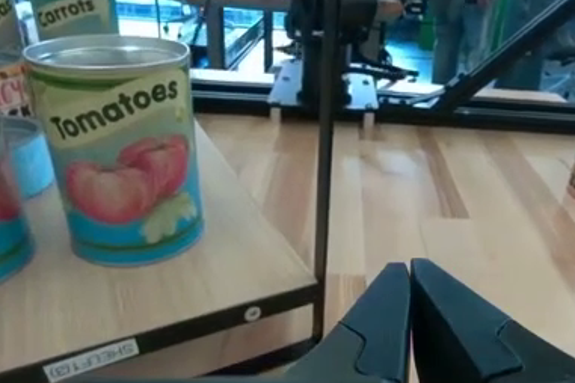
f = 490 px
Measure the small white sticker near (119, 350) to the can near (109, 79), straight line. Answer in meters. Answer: Best guess: 0.112 m.
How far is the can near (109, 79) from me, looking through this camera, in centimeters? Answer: 19.9 cm, roughly.
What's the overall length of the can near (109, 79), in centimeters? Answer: About 11.2 cm, I think.
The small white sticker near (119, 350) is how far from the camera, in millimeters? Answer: 200 mm or so.
